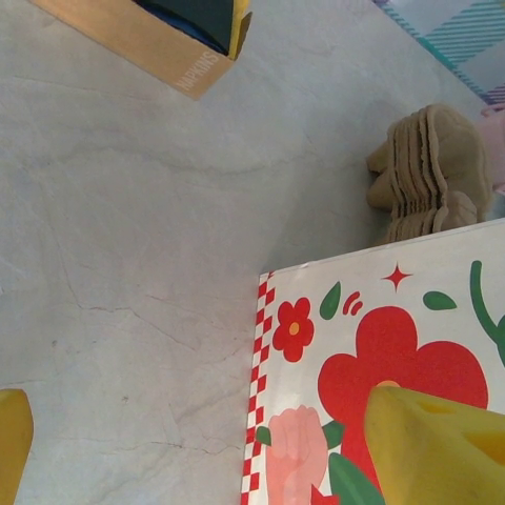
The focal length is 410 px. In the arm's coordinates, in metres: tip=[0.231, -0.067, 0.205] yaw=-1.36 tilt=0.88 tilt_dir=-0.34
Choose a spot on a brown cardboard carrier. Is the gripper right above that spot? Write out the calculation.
Brown cardboard carrier: at (161, 49)
Going straight down, the gripper lands at: (28, 381)
Offset right in the image ≈ 0.064 m
Offset up in the image ≈ 0.235 m
Image right, in the arm's axes = (cos(yaw), sin(yaw)) = (cos(-1.36), sin(-1.36)) = (0.209, -0.978)
Image up, in the arm's axes = (-sin(yaw), cos(yaw)) = (0.978, 0.209)
Move = offset right × image right + offset up × image up = 0.064 × (0.209, -0.978) + 0.235 × (0.978, 0.209) = (0.243, -0.013) m
Target = tip + move = (0.231, -0.067) + (0.243, -0.013) = (0.474, -0.080) m
Distance to move = √(0.243² + (-0.013)²) = 0.243 m
Lined up (within 0.02 m)? 0.243 ≥ 0.02, so no
